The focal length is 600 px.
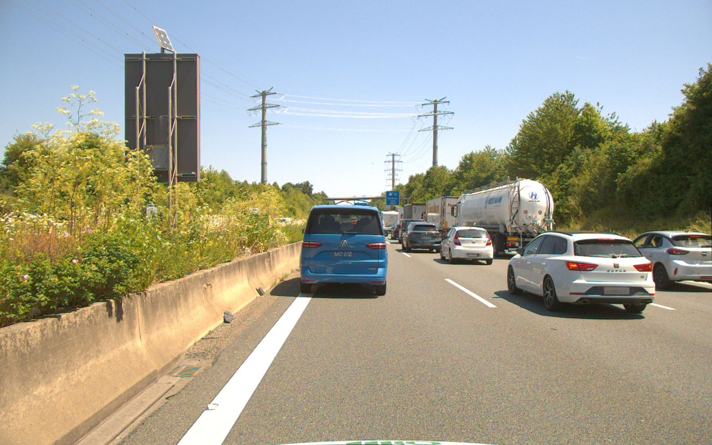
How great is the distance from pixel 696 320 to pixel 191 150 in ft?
29.3

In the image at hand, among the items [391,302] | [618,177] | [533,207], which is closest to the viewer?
[391,302]

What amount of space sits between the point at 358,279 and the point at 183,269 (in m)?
5.09

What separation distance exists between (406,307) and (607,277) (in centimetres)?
348

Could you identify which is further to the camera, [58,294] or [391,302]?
[391,302]

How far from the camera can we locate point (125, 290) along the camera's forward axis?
5385 millimetres

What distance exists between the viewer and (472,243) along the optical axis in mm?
24218

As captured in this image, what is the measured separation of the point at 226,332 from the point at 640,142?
41.9m

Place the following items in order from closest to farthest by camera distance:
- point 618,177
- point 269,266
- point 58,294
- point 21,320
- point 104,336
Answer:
point 21,320 < point 58,294 < point 104,336 < point 269,266 < point 618,177

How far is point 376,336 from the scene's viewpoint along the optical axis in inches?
321

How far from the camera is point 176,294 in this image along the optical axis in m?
7.21

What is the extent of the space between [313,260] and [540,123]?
63462mm

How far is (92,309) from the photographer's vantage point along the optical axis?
5.02 meters

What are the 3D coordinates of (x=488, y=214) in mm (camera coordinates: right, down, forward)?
(7073, -252, 33488)

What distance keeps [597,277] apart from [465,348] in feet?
12.6

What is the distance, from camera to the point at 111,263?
17.5ft

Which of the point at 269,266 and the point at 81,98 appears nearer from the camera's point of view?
the point at 81,98

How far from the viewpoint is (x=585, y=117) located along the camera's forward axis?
209ft

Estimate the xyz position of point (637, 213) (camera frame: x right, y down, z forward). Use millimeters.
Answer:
(18925, -372, 41134)

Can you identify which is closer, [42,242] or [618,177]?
[42,242]

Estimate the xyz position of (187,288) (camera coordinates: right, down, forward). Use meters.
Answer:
(-2.25, 0.85, 7.71)

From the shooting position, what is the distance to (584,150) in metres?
60.4

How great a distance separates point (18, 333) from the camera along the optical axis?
389cm
